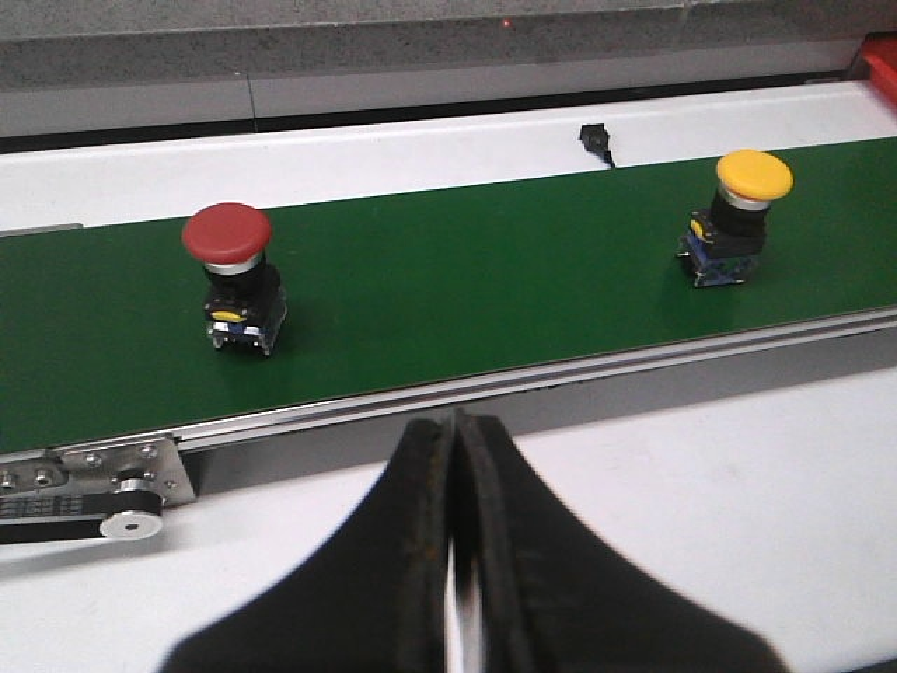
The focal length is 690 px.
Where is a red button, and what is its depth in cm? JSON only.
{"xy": [229, 232], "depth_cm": 31.0}
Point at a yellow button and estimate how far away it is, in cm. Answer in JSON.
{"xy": [758, 175], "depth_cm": 35.5}
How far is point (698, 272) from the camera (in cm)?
39.1
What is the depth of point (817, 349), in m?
0.466
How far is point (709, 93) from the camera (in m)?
0.677
